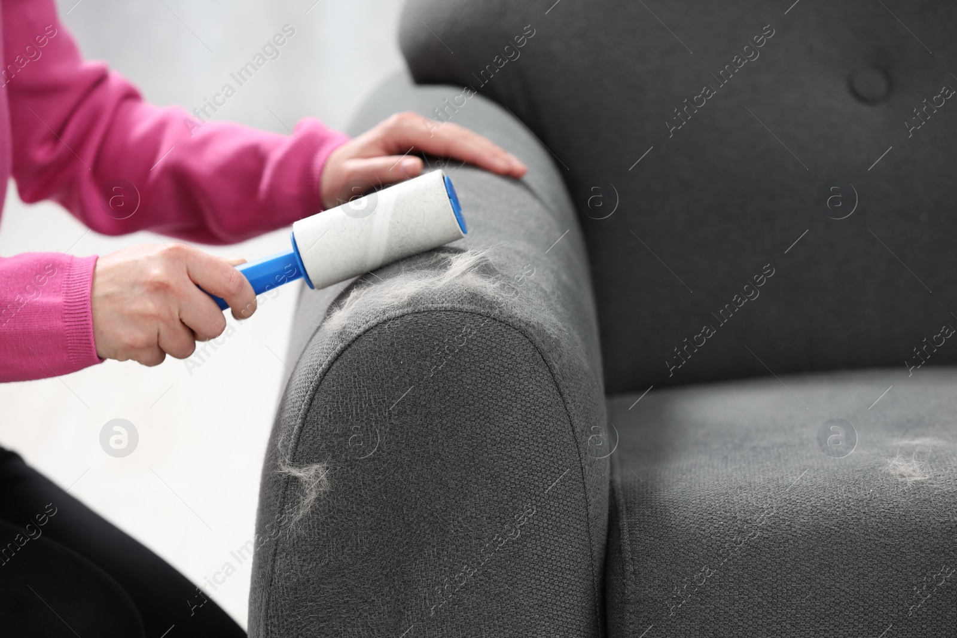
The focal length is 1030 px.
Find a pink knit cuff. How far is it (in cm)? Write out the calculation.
Location: (79, 313)
Opposite edges: (79, 258), (81, 368)
Size in pixels = √((81 − 79)² + (368 − 258)²) = 110 px
Real size ≈ 7.0 cm
Distance = focal length × real size ÷ size in pixels = 1030 × 7.0 ÷ 110 = 65.5 cm
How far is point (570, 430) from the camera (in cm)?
63.6
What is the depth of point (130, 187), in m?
0.915
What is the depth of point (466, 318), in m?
0.617
